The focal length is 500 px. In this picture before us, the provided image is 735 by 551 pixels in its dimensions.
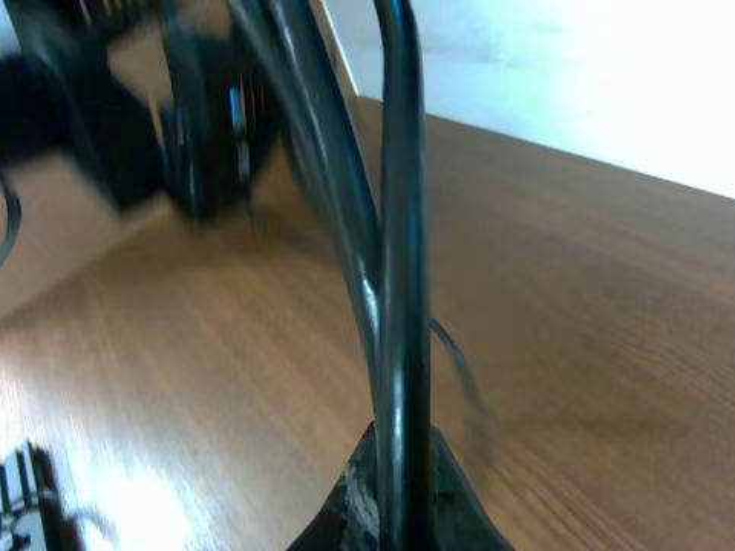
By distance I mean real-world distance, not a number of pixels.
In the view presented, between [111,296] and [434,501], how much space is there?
845 millimetres

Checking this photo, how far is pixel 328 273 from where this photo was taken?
2.205ft

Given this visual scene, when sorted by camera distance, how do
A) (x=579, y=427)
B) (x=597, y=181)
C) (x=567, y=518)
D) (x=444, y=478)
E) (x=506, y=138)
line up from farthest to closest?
(x=506, y=138)
(x=597, y=181)
(x=579, y=427)
(x=567, y=518)
(x=444, y=478)

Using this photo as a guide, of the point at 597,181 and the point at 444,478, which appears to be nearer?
the point at 444,478

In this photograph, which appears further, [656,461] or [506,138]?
[506,138]

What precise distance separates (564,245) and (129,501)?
53.6 cm

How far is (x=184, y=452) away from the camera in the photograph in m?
0.536

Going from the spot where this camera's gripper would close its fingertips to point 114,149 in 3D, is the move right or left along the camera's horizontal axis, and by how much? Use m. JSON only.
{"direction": "left", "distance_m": 0.095}

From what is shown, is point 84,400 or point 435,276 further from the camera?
point 84,400

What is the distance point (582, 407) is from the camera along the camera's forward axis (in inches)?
16.54

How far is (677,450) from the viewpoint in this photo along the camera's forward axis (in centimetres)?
36.8

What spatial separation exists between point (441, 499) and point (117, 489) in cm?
56.9

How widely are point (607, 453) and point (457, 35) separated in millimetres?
615

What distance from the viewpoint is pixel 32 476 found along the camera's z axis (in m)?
0.560

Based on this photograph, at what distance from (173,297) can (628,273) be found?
1.993 feet

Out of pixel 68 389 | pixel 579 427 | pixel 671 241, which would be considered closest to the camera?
pixel 579 427

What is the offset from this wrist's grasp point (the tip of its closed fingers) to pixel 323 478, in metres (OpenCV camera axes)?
(-0.047, 0.151, 0.364)

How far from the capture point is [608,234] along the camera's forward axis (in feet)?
1.812

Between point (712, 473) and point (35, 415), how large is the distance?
0.742 metres

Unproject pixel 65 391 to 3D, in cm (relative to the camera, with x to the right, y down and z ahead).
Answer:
(-38.9, 14.9, 67.7)

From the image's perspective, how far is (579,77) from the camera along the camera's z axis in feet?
1.973

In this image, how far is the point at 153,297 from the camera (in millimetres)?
765

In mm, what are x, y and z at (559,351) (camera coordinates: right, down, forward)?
(187, 73, 468)

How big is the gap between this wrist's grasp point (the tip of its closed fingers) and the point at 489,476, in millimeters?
352

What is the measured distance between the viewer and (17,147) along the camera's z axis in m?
0.172

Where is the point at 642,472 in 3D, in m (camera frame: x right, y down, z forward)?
(0.213, 0.153, 0.367)

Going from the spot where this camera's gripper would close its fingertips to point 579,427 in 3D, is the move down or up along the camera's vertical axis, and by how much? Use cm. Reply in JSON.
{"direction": "down", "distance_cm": 9.5}
